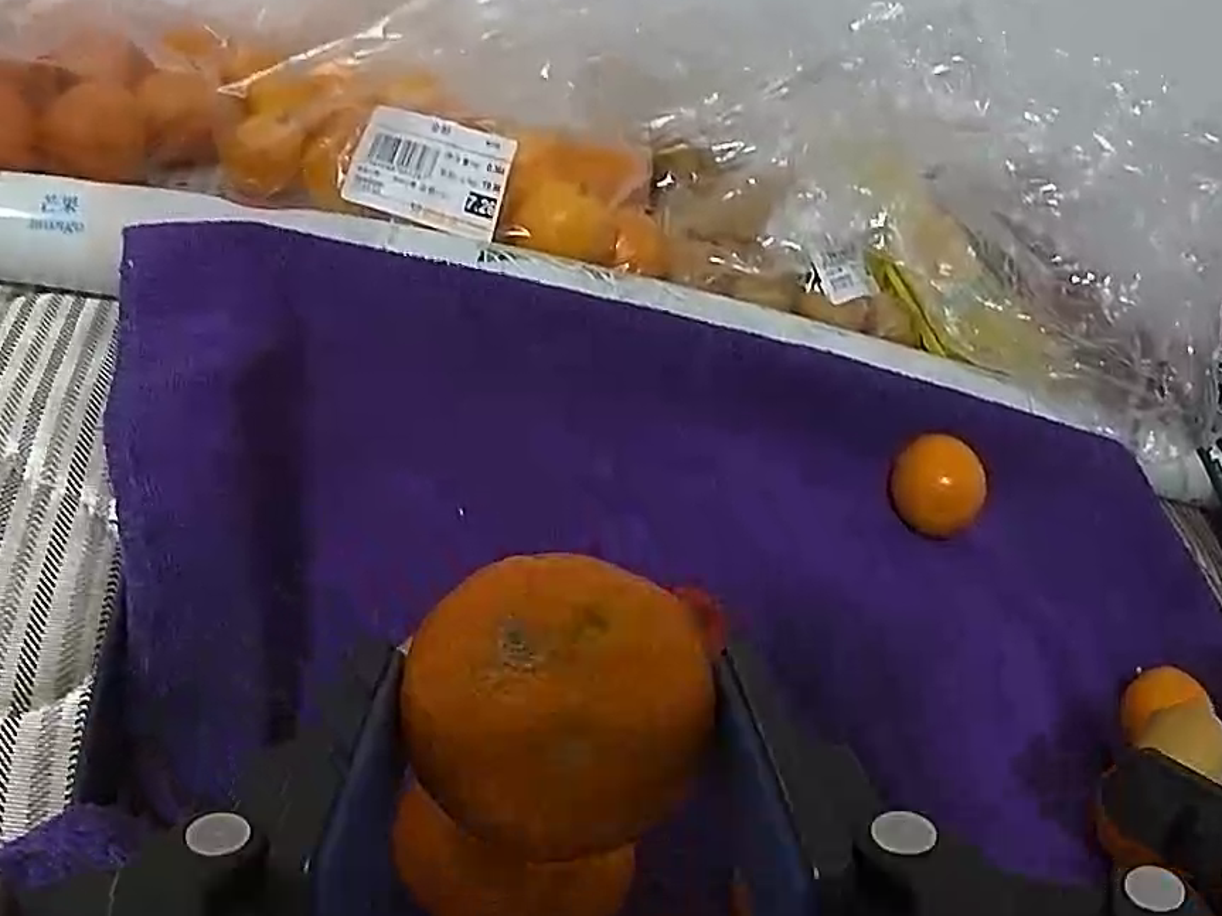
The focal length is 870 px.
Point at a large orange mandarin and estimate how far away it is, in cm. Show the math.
Position in the image: (560, 680)
Edge pixels: (401, 707), (712, 707)
Span in pixels = 712 - 401 = 311 px
True span ~ 3.9 cm
Distance = focal length * true span / span in pixels = 870 * 3.9 / 311 = 10.9 cm
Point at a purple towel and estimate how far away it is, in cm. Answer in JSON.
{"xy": [332, 425], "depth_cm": 20.9}
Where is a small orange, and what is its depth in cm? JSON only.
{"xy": [938, 482], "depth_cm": 25.4}
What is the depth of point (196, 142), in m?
0.281
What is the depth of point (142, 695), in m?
0.127
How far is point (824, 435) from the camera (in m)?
0.265
